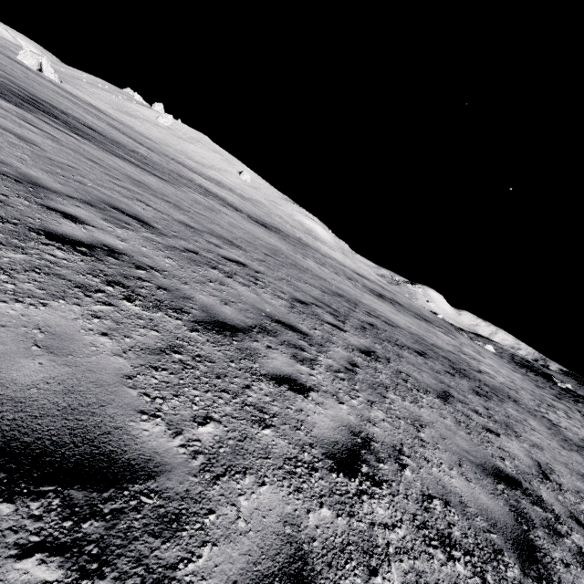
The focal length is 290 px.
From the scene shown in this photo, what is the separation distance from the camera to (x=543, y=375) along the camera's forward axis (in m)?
65.0

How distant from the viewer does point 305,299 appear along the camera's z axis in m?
8.34

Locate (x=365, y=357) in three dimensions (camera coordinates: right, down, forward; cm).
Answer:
(161, 143, 639)

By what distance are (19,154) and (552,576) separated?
10.2 m

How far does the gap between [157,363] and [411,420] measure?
12.9 feet

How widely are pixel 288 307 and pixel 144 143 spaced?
45.6 m

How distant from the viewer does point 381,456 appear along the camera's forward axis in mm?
3168

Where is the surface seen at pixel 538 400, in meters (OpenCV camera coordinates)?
(18.17, 7.96, 21.50)

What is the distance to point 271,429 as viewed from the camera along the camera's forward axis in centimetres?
258

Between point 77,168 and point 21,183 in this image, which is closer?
point 21,183

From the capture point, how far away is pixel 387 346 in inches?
346

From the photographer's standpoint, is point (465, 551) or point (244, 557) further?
point (465, 551)

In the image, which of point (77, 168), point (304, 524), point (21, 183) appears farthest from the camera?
point (77, 168)

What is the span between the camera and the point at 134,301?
3.25 metres

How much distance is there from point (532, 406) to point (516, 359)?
76.9 m

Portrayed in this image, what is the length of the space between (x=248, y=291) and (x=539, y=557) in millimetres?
5370

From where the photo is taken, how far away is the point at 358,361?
5.80 m

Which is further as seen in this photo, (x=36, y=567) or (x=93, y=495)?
(x=93, y=495)

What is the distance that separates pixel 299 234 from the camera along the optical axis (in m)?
59.0

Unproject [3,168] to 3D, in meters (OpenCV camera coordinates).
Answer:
(-4.63, -1.98, 4.68)

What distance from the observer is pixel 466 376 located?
12.2 meters

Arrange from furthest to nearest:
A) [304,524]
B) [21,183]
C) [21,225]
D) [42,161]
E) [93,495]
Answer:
[42,161] > [21,183] > [21,225] > [304,524] > [93,495]

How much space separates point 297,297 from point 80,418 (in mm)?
6469
